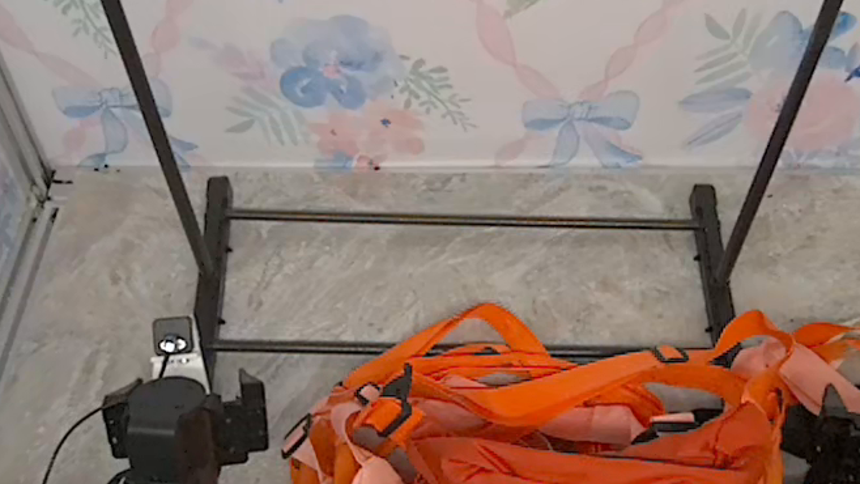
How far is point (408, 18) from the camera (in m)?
1.107
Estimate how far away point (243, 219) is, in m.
1.194
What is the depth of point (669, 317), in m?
1.102
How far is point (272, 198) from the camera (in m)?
1.215
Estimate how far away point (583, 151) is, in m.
1.258
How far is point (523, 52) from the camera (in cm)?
113.7
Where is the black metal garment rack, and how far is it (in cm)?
(276, 270), 113.9 cm
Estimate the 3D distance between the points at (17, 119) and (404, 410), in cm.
66.2
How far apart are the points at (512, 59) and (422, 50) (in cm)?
10.6
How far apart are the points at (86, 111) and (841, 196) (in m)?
0.943
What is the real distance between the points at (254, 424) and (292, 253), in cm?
32.2
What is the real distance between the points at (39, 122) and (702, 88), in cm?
81.7
